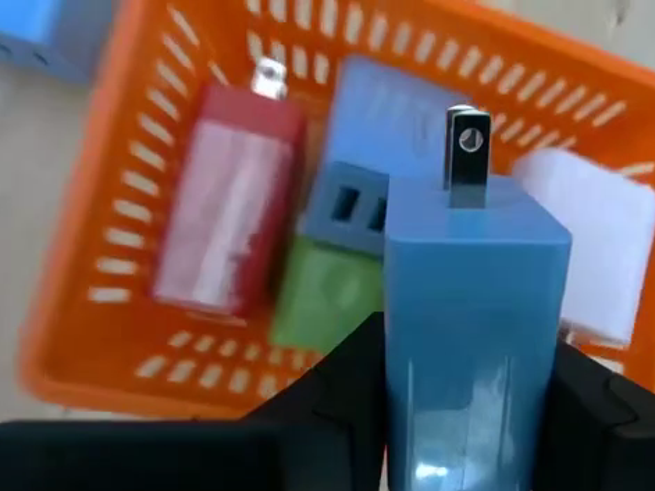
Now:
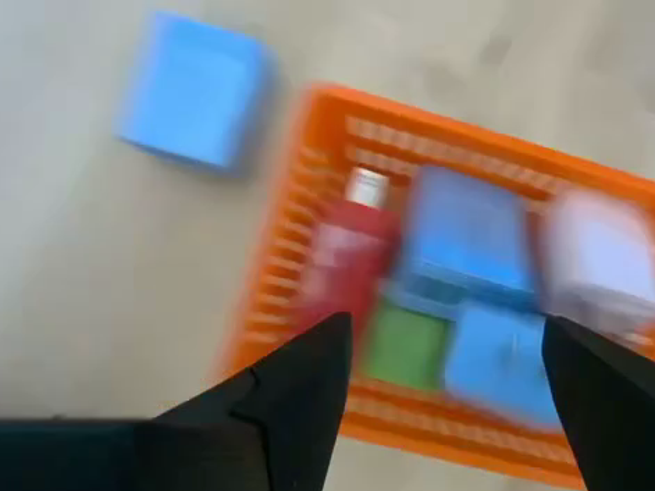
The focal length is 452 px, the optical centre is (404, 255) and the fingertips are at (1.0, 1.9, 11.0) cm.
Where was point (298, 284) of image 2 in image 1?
[160, 216]
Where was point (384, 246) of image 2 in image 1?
[290, 158]
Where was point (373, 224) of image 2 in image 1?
[272, 123]
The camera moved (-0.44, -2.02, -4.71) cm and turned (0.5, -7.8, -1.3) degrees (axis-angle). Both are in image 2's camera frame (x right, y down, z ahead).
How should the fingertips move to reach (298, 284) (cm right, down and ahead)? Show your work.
Same point in image 1: (160, 216)
Lens distortion: small
Corrected for the turn = (160, 216) rotated by (-0.5, 7.8, 1.3) degrees = (235, 218)
Parallax in y = 218 - 284 = -66 px
Pixels from centre = 218 - 255 = -37 px
Depth = (focal length · move down - pixels from centre · move ahead) / parallax = (452 · (-2.02) - (-37) · (-4.71)) / (-66) = (-913.04 - 174.27) / (-66) = -1087.31 / (-66) = 16.5 cm
Right of the camera = (x - centre x) · depth / focal length = (298 - 404) · 16.5 / 452 = -3.9 cm
Down from the camera = (y - centre y) · depth / focal length = (284 - 255) · 16.5 / 452 = 1.1 cm
From the fingertips = (right, down, depth) - fingertips = (-3.9, 1.1, 16.5) - (1.0, 1.9, 11.0) = (-4.9, -0.8, 5.5) cm
Would closing now pinch that exact spot? no
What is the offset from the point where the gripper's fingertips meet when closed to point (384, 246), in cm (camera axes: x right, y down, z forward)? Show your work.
Same point in image 1: (290, 158)
Lens distortion: small
Corrected for the turn = (290, 158) rotated by (-0.5, 7.8, 1.3) degrees = (356, 163)
Parallax in y = 163 - 246 = -83 px
Pixels from centre = 163 - 255 = -92 px
Depth = (focal length · move down - pixels from centre · move ahead) / parallax = (452 · (-2.02) - (-92) · (-4.71)) / (-83) = (-913.04 - 433.32) / (-83) = -1346.36 / (-83) = 16.2 cm
Right of the camera = (x - centre x) · depth / focal length = (384 - 404) · 16.2 / 452 = -0.7 cm
Down from the camera = (y - centre y) · depth / focal length = (246 - 255) · 16.2 / 452 = -0.3 cm
From the fingertips = (right, down, depth) - fingertips = (-0.7, -0.3, 16.2) - (1.0, 1.9, 11.0) = (-1.7, -2.2, 5.2) cm
Would closing now pinch that exact spot? no
